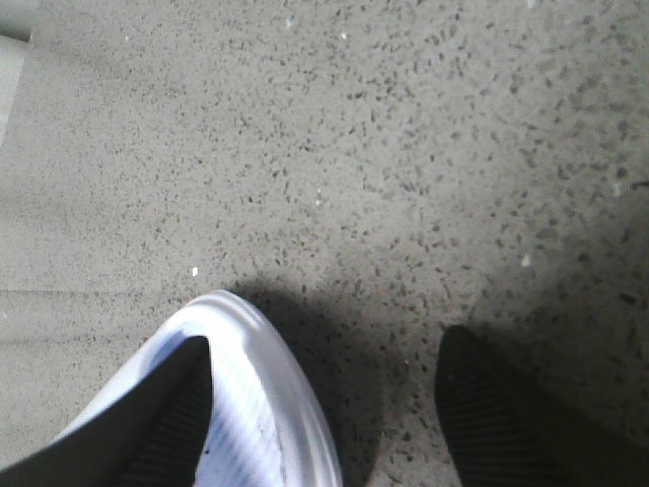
Can you tell how far the surface at (86, 318) is from the camera?
1) 111cm 2) 30cm 3) 57cm
2

Tell me the distance from the camera to the surface at (452, 177).
1) 13cm 2) 46cm 3) 25cm
1

How far is the surface at (168, 228) from where the picture was taken?
1) 50cm 2) 6cm 3) 11cm 4) 24cm
4

depth check: the surface at (165, 75) vs the surface at (565, 60), which is farther
1) the surface at (565, 60) 2) the surface at (165, 75)
2

